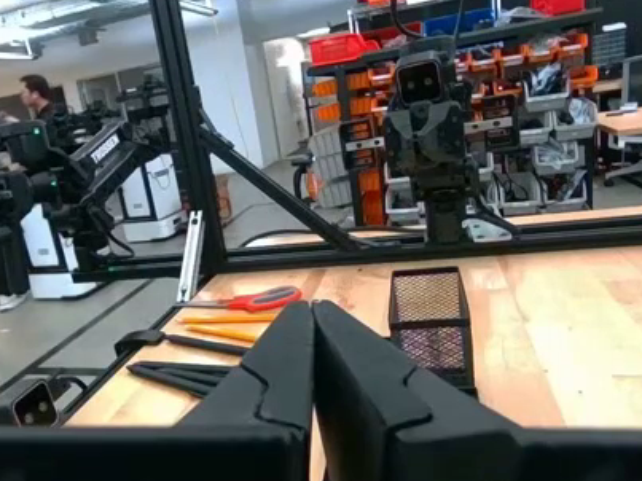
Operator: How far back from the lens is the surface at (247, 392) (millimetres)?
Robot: 65mm
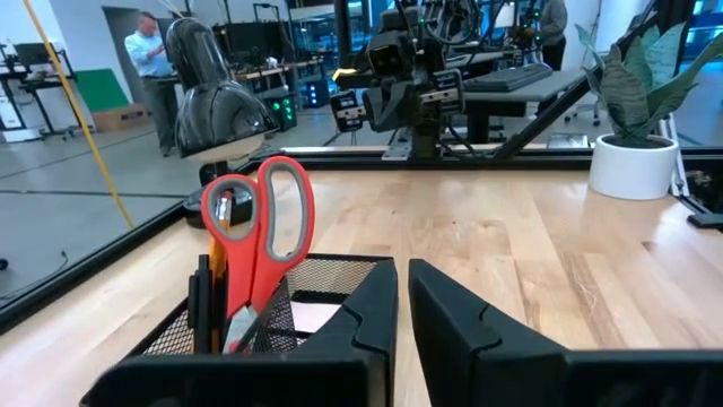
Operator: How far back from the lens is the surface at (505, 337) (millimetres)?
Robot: 62mm
